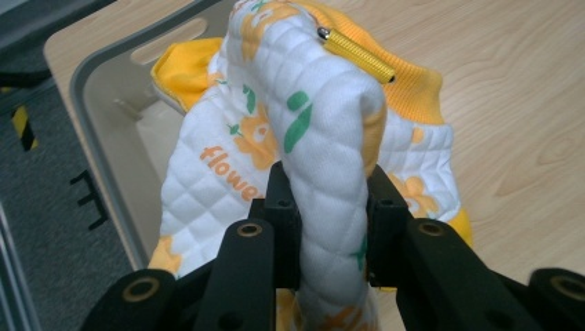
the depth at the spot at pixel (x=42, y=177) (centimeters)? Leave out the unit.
101.3
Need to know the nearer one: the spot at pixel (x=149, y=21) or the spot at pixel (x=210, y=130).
spot at pixel (x=210, y=130)
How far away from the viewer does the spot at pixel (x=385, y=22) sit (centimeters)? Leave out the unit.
36.2
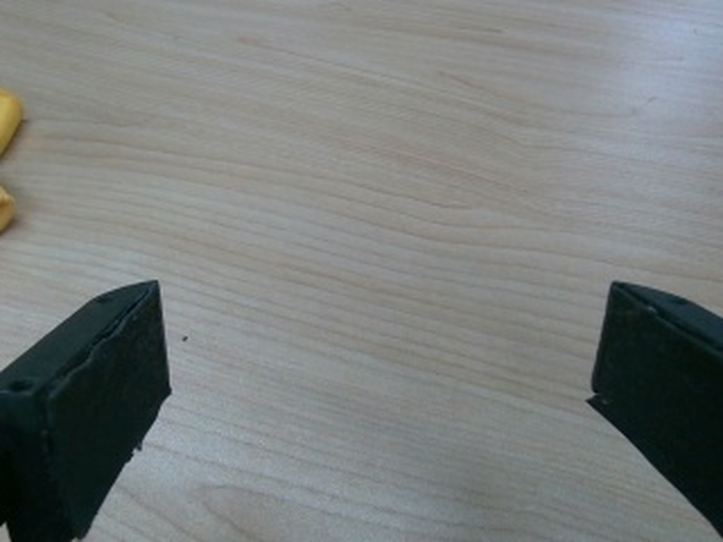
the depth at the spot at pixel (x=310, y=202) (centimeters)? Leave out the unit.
19.5
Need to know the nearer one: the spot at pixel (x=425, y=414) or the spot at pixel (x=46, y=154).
spot at pixel (x=425, y=414)
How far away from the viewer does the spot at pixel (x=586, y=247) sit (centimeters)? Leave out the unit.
18.6
